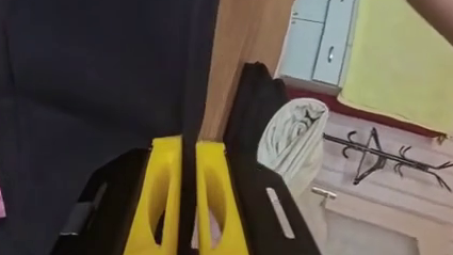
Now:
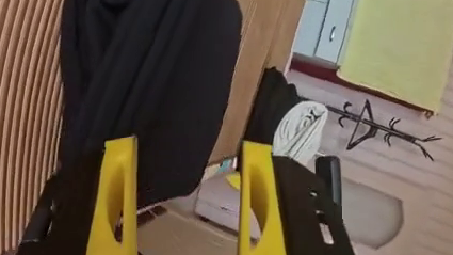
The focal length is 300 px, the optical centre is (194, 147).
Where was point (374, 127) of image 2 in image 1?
[383, 157]
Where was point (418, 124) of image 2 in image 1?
[430, 151]
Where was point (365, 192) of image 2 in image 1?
[375, 232]
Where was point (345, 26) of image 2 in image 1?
[345, 45]
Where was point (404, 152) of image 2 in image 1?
[417, 183]
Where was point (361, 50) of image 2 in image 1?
[364, 71]
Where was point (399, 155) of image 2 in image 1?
[411, 187]
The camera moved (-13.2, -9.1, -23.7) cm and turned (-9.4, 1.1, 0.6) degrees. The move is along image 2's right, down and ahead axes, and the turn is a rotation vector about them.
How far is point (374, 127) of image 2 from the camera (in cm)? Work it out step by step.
In image 1: (383, 157)
Lens distortion: too large to triangulate
Depth ≈ 203.3 cm
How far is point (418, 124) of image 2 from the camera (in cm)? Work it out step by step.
In image 1: (430, 151)
Lens distortion: too large to triangulate
Depth ≈ 196.4 cm
